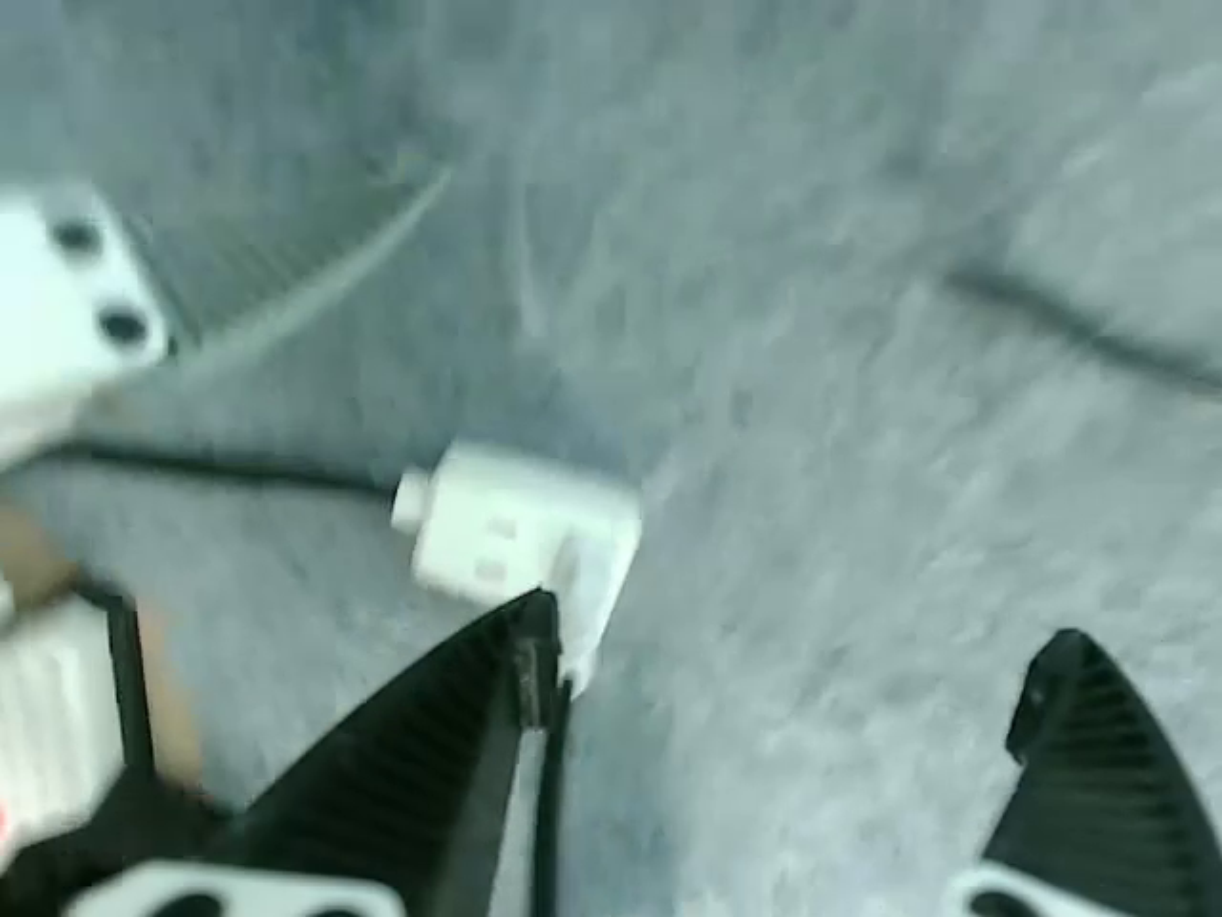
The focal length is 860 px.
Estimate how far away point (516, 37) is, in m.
0.162
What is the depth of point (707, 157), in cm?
17.3
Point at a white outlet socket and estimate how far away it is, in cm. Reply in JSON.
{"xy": [518, 537], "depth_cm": 19.3}
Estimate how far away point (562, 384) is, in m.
0.196
